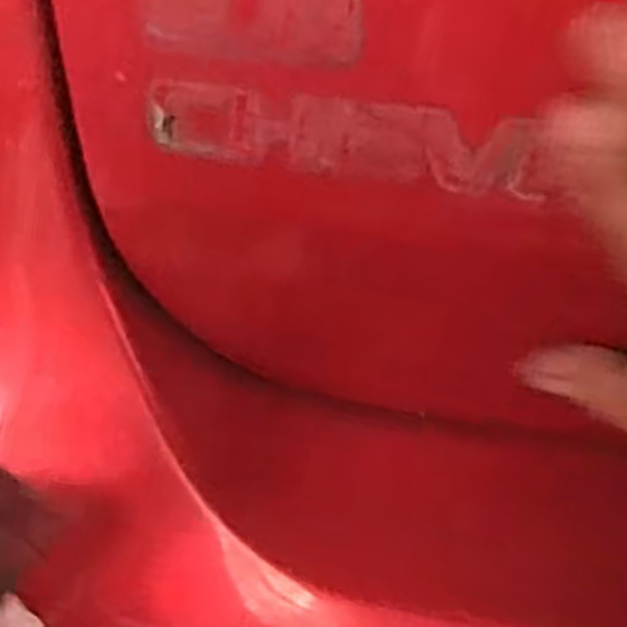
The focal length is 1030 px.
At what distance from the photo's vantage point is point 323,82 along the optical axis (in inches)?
11.44

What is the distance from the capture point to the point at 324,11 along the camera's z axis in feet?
0.91

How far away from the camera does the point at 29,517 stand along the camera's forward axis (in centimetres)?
30.1

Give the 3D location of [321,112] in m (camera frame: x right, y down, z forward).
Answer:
(0.002, -0.056, 0.296)

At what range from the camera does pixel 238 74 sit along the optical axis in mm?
294

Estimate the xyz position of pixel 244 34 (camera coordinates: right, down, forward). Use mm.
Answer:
(-19, -75, 287)

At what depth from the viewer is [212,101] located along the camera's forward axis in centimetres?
30.0

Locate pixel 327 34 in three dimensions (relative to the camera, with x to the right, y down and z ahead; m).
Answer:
(0.003, -0.073, 0.281)

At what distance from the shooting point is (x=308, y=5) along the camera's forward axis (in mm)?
279

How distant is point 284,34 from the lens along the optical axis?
0.933ft

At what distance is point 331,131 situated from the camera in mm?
299

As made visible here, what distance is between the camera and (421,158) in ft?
0.98
